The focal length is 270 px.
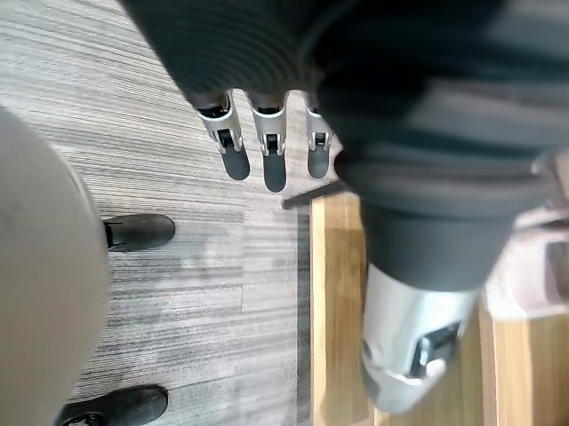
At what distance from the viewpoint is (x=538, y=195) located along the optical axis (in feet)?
0.160

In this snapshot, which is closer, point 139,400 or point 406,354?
point 406,354

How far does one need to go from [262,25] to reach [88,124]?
560mm

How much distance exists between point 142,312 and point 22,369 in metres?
0.390

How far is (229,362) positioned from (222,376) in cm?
2.8

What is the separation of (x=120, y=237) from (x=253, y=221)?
25.1cm

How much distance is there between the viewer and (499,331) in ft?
0.922

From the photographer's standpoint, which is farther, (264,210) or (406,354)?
(264,210)

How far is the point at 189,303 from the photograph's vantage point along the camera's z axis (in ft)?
1.692

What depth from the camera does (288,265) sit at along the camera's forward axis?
2.040 ft

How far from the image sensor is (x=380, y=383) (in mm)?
69

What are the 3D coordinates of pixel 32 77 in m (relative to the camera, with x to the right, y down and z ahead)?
(-0.436, -0.237, 0.436)

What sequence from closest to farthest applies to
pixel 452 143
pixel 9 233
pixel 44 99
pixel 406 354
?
pixel 452 143
pixel 406 354
pixel 9 233
pixel 44 99

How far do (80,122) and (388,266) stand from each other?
1.939 feet

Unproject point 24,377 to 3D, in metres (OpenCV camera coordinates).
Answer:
(-0.132, 0.077, 0.127)

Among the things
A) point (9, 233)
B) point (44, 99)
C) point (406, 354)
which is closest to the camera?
point (406, 354)

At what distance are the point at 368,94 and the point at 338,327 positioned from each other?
55.4cm

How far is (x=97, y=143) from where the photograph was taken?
0.470 metres

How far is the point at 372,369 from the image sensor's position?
7.0 centimetres

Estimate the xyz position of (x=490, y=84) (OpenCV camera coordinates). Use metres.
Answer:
(0.029, -0.020, 0.040)

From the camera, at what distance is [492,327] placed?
0.915 feet

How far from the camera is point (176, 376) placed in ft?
1.622

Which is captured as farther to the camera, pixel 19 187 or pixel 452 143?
pixel 19 187
